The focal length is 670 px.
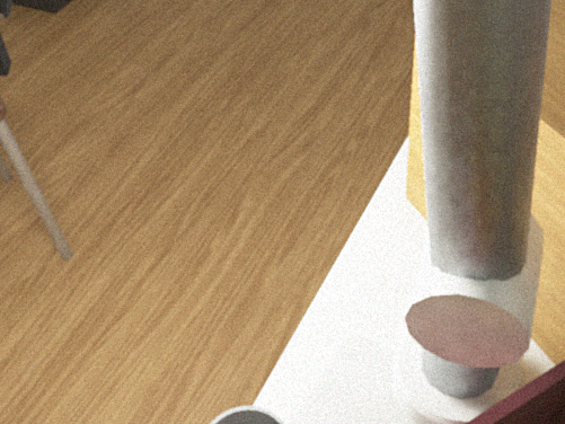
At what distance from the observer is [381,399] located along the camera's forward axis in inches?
23.50

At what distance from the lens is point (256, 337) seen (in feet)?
4.81

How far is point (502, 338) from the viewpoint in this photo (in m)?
0.45

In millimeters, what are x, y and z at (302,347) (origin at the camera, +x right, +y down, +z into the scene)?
(20, 131, 643)

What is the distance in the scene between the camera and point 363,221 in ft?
2.45

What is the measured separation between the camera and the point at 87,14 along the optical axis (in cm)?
248.7

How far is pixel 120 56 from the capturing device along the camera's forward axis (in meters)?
2.27

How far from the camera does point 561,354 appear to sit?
0.59m

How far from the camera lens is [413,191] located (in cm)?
74.0

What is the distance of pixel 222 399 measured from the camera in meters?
1.37
